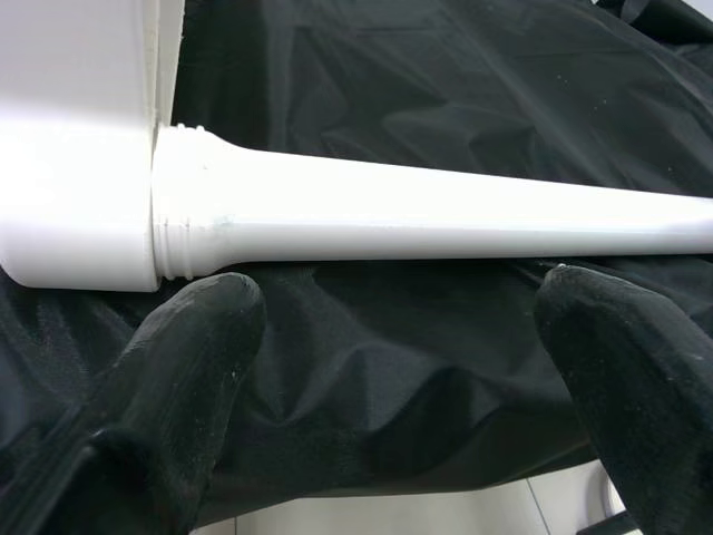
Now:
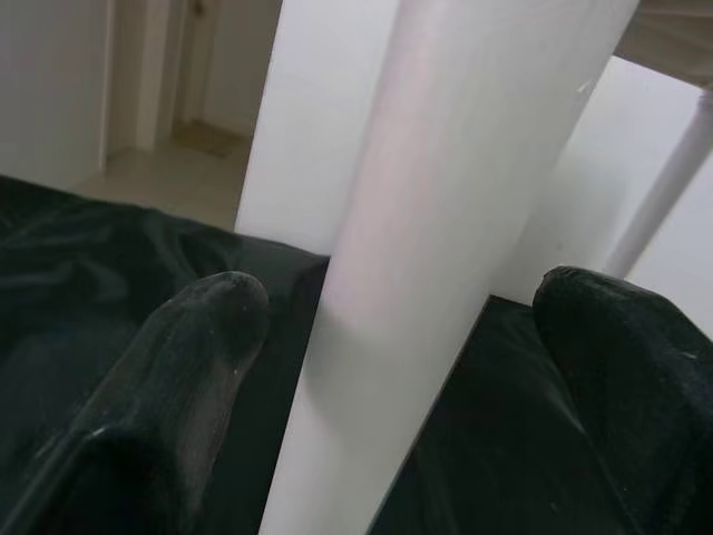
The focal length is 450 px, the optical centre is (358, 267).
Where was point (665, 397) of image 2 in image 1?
on the gripper
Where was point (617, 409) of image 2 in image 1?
on the gripper
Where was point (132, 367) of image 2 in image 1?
on the gripper
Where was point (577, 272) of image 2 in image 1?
on the gripper
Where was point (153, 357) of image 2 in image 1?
on the gripper
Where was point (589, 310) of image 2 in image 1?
on the gripper
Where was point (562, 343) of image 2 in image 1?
on the gripper
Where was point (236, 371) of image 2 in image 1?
on the gripper
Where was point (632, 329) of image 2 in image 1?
on the gripper
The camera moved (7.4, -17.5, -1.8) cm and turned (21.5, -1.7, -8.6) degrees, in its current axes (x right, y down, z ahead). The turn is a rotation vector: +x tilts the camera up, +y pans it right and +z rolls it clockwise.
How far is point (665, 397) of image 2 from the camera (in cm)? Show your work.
Same point in image 1: it moves with the camera, so can't triangulate
Depth ~ 6.0 cm
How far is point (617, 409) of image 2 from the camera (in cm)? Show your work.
Same point in image 1: it moves with the camera, so can't triangulate
Depth ~ 6.9 cm
